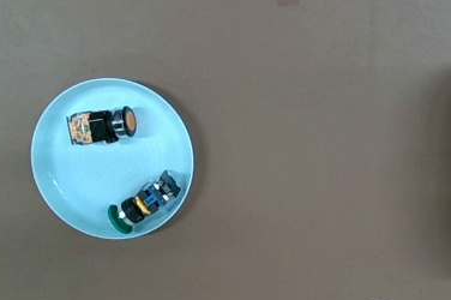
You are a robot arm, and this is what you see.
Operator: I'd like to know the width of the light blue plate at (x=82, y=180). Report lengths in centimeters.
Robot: 18.5 cm
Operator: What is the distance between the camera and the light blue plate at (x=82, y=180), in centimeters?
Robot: 54.5 cm
